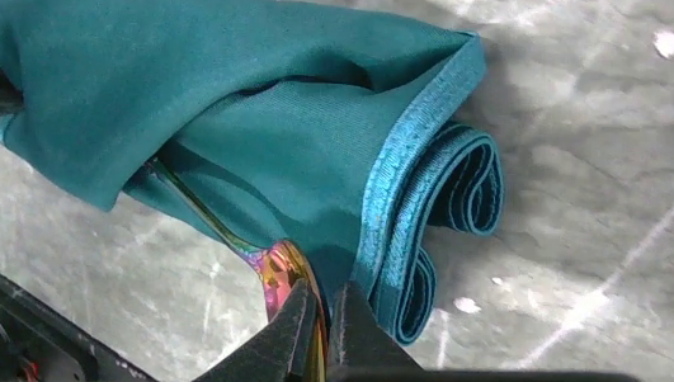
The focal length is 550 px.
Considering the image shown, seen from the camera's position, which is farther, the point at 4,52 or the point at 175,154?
the point at 4,52

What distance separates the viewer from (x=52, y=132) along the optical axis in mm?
255

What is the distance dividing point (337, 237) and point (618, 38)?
0.093 m

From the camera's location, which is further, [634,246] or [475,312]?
[475,312]

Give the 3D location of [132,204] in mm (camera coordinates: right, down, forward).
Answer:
(-100, 7, 272)

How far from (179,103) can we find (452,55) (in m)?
0.102

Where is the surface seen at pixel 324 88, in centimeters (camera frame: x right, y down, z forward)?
(-0.4, -3.0, 16.5)

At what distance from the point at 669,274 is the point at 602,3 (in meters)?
0.071

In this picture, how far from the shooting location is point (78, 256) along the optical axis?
0.323 meters

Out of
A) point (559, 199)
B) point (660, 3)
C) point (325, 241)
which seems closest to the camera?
point (660, 3)

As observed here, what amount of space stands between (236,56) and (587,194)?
0.114 metres

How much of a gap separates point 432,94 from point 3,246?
355 millimetres

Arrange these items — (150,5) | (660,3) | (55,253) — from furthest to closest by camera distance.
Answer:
(55,253)
(150,5)
(660,3)

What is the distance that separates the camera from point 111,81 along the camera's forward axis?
0.727 feet

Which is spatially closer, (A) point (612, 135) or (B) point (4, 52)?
(A) point (612, 135)

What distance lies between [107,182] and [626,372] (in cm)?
21.0

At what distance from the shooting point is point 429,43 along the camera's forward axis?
0.485 feet

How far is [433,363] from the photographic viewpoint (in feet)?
0.635

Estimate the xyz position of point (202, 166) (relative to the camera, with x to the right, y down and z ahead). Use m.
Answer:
(-0.050, -0.009, 0.209)

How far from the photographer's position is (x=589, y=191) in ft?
0.477

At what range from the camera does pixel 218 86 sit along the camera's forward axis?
18.5 cm

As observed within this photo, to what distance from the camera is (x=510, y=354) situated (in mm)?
174

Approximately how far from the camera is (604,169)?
14.2 cm
